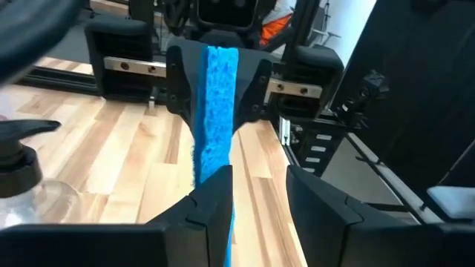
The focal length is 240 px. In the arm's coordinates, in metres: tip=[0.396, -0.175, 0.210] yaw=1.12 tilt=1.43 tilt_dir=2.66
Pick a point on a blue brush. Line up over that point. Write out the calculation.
Blue brush: pixel (217, 86)
Where the gripper would land: below the image
Error right in the image ≈ -0.027 m
Error up in the image ≈ 0.019 m
Image right, in the arm's axes = (cos(yaw), sin(yaw)) = (cos(1.12), sin(1.12)) = (0.436, 0.900)
Image up, in the arm's axes = (-sin(yaw), cos(yaw)) = (-0.900, 0.436)
Move = error right × image right + error up × image up = -0.027 × (0.436, 0.900) + 0.019 × (-0.900, 0.436) = (-0.029, -0.016) m
Target = tip + move = (0.396, -0.175) + (-0.029, -0.016) = (0.367, -0.191) m
Distance to move = √((-0.029)² + (-0.016)²) = 0.033 m
Lined up before the move (within 0.02 m)? 0.033 ≥ 0.02, so no
